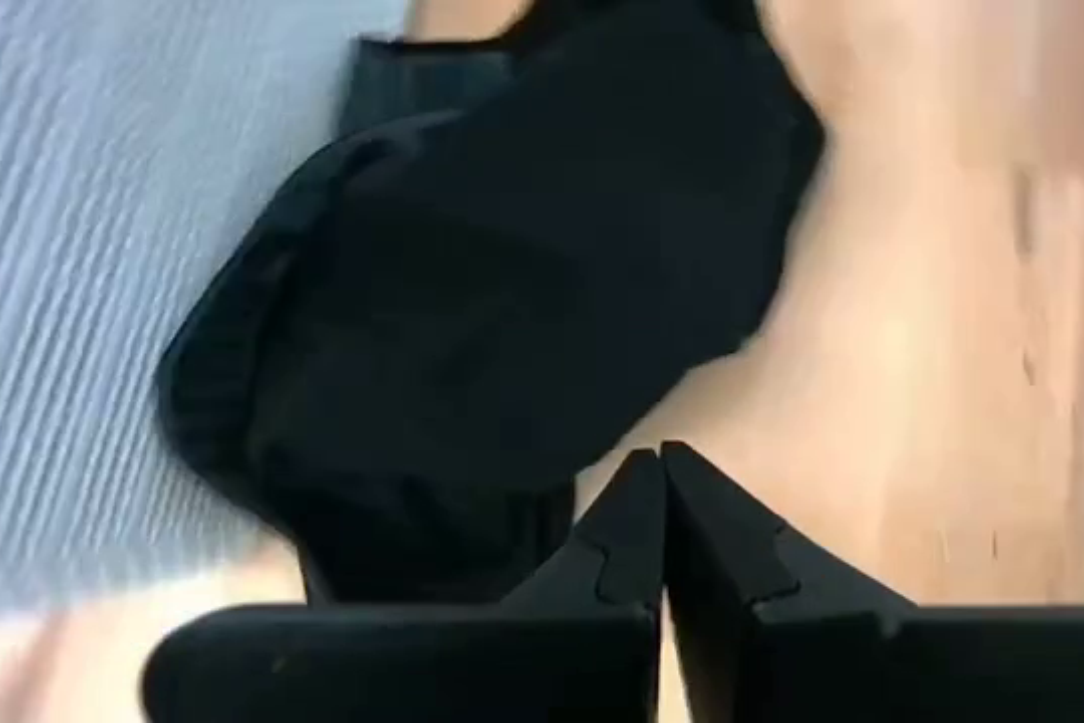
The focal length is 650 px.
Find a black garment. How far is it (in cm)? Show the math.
Location: (536, 268)
Edges: (378, 159), (648, 409)
Size in pixels = √((648 − 378)² + (409 − 159)²) = 368 px
Physical size ≈ 10.7 cm
Depth = focal length × physical size / size in pixels = 650 × 10.7 / 368 = 18.9 cm
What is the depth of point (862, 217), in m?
0.194
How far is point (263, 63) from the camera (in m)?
0.171
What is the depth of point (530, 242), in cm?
19.1
